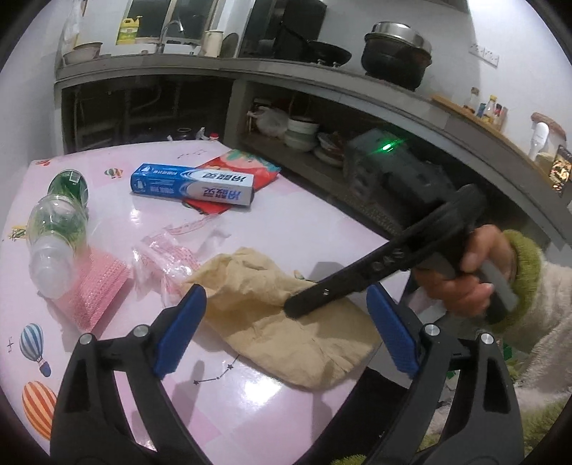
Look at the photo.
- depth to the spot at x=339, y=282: 145mm
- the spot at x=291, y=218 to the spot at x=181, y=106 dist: 1378mm
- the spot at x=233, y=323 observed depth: 157mm
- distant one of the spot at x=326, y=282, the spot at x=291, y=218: The spot at x=291, y=218
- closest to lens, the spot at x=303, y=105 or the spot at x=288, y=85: The spot at x=288, y=85
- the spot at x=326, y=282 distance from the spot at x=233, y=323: 78mm
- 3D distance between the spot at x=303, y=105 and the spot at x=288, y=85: 536mm
